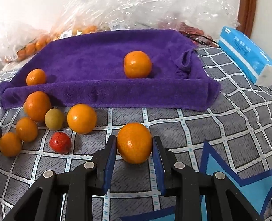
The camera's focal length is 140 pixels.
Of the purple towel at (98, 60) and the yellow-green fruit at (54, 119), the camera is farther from the purple towel.
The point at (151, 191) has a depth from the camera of 10.5 centimeters.
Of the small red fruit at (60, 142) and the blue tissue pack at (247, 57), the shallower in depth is the small red fruit.
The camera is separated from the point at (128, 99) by 16.1 centimeters.
